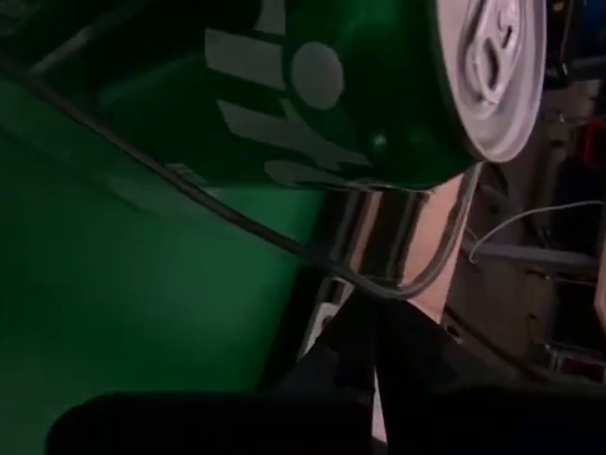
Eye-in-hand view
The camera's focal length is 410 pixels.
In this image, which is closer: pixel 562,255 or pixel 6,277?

pixel 6,277

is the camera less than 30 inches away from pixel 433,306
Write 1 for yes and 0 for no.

1

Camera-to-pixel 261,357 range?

~8.3 inches

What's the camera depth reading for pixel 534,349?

~120.4 inches

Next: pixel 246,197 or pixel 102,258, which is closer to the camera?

pixel 102,258

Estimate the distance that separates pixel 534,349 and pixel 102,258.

~140.7 inches

